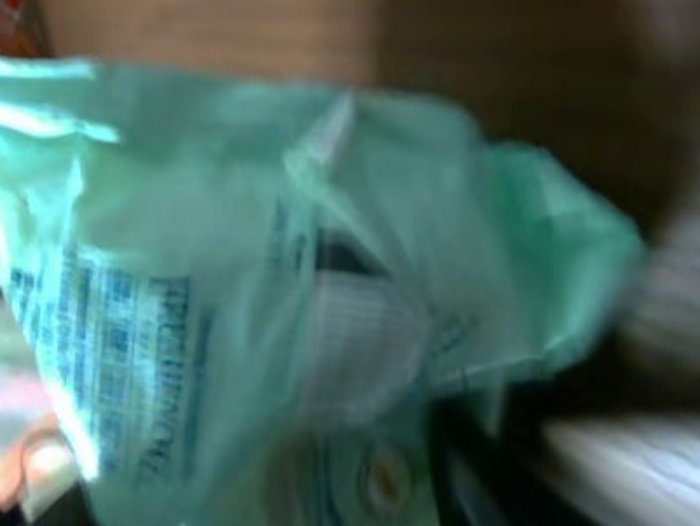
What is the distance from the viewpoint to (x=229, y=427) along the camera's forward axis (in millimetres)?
64

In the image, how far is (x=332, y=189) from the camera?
6.7 centimetres

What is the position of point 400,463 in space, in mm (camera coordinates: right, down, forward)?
(6, 26, 76)

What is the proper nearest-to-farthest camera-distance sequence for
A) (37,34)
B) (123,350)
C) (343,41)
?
(123,350), (343,41), (37,34)

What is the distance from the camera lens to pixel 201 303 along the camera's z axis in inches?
2.46

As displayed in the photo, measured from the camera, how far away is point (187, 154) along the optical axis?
0.07 m

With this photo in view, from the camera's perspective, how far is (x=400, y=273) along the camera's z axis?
68 mm

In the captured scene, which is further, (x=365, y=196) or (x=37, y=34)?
(x=37, y=34)

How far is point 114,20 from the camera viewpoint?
0.473 ft

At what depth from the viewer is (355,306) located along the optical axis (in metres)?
0.07

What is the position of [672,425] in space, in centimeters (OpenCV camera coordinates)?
(3.6, 1.8, 6.9)

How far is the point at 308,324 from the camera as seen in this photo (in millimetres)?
66

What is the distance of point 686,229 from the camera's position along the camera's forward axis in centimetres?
5.9

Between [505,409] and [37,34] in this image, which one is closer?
[505,409]

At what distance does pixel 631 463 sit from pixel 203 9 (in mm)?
105

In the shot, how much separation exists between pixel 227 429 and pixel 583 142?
0.05m

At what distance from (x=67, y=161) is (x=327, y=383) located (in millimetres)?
43

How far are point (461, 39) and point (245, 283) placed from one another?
1.53 inches

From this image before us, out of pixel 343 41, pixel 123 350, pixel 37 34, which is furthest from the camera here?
pixel 37 34

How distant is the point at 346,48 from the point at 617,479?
0.07 m

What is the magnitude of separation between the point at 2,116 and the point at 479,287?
0.217ft

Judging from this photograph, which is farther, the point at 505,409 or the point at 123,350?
the point at 505,409

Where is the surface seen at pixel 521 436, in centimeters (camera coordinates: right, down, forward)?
(2.5, 2.6, 8.8)
